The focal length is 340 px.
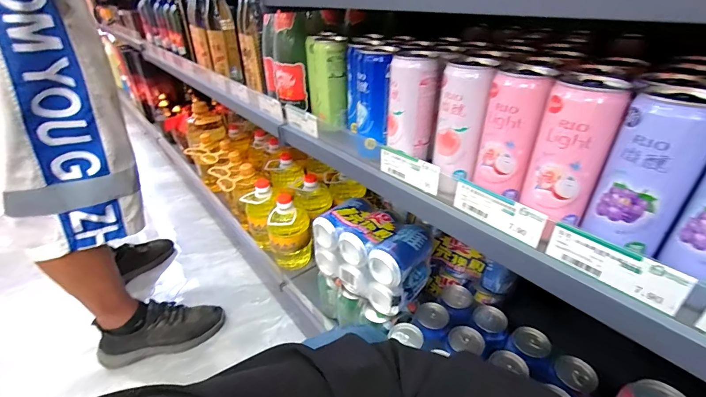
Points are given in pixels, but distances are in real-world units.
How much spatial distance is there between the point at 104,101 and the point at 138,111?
4.520 ft

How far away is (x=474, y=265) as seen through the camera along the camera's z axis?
0.606 metres

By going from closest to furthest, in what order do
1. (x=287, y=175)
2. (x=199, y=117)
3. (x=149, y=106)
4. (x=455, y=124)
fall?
(x=455, y=124)
(x=287, y=175)
(x=199, y=117)
(x=149, y=106)

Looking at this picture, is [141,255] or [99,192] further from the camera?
[141,255]

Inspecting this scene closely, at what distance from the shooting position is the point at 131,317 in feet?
2.483

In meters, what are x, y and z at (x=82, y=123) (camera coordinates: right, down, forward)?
(-0.450, -0.125, 0.573)

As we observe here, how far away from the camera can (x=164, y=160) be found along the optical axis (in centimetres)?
164.5

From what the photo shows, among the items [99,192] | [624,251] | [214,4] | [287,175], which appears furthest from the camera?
[287,175]

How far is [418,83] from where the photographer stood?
1.291 ft

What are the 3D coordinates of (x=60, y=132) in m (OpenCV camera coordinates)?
(-0.483, -0.109, 0.568)

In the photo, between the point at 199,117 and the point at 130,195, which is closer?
the point at 130,195

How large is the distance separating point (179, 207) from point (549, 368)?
1288mm

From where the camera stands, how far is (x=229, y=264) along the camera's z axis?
1.052 meters

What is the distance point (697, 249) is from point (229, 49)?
0.868 m

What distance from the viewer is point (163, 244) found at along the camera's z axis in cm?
106.1

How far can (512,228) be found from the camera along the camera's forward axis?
33.9 cm

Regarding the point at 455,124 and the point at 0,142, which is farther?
the point at 0,142

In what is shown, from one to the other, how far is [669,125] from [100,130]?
745 millimetres

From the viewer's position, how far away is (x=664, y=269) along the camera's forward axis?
0.830 ft

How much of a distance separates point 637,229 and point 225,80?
805mm

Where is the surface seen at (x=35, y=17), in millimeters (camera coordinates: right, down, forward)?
(-449, -256, 486)

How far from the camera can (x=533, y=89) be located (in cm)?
30.5
